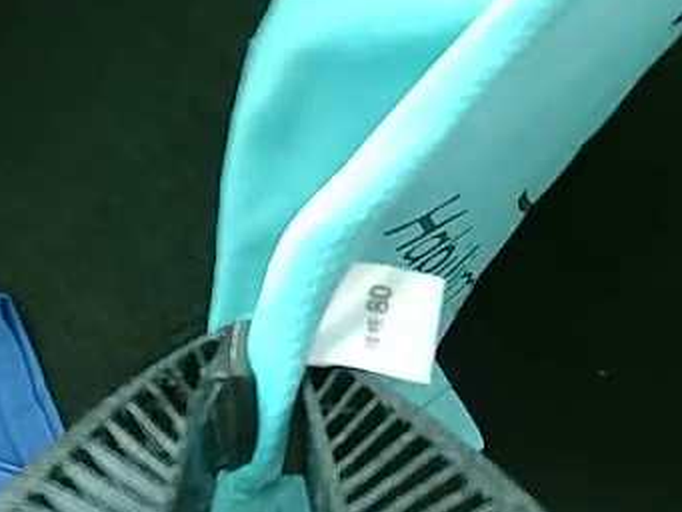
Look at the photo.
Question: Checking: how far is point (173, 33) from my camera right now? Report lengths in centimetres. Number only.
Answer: 40.1

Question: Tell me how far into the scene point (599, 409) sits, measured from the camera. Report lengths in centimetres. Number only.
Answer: 33.0

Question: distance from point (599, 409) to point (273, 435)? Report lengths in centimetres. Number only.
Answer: 23.2

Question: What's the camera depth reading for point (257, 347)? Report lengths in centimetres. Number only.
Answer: 12.3

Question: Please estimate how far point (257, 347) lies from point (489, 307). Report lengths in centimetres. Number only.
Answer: 23.3

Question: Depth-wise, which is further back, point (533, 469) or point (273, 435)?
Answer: point (533, 469)

